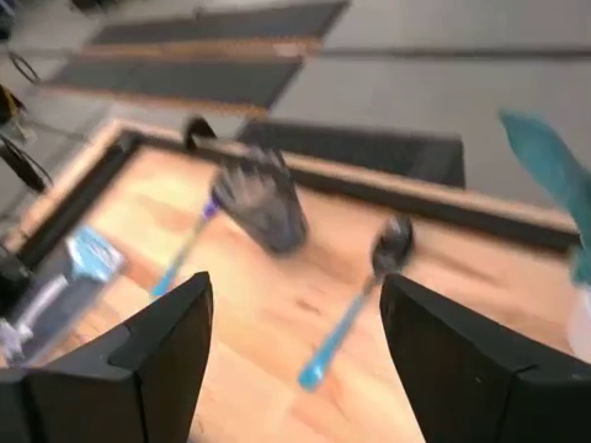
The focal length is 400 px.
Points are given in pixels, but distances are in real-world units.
Euclidean distance the point at (552, 134) to the point at (264, 191): 25 centimeters
farther from viewpoint the point at (123, 196) vs the cup at (264, 204): the point at (123, 196)
the point at (552, 134) observed depth: 24 centimeters
